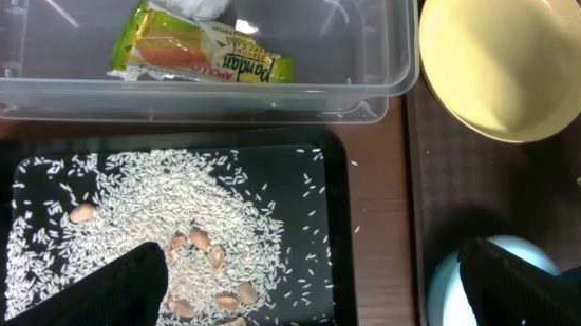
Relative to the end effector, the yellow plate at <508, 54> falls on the right.
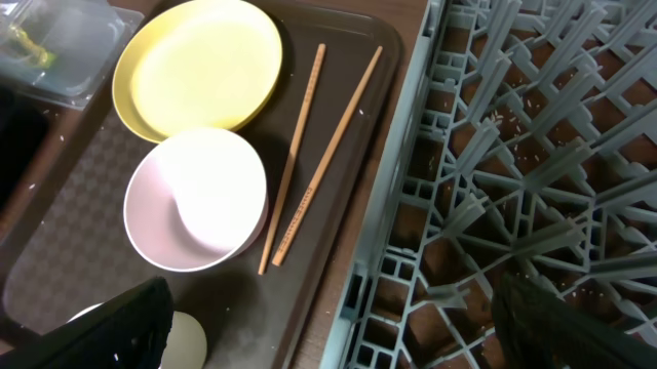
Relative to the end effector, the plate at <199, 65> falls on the left.
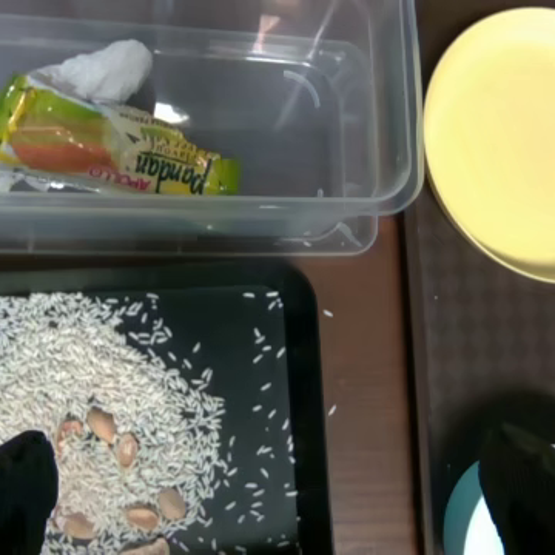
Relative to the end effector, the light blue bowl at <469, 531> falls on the right.
